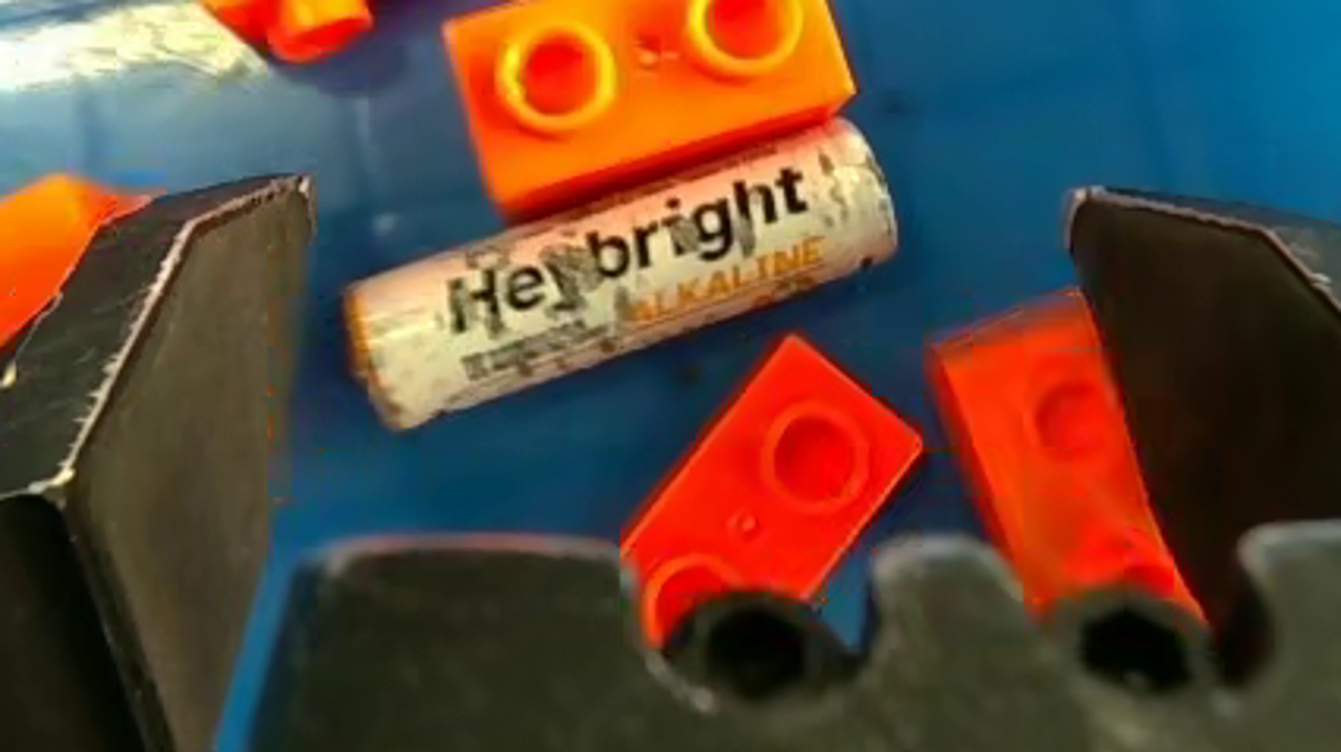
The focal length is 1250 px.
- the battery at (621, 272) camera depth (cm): 10.9
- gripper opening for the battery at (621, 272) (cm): 1.4
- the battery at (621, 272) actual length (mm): 49
